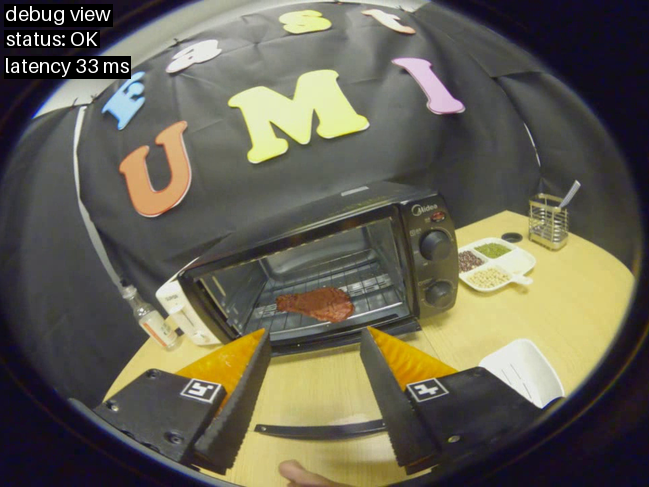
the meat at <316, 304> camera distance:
293mm
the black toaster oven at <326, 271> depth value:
425mm
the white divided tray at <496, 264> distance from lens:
299mm
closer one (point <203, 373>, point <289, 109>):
point <203, 373>
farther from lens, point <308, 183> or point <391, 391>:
point <308, 183>
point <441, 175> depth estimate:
553mm
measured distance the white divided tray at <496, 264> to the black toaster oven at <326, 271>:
334mm
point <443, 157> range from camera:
535mm
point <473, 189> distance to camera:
564mm
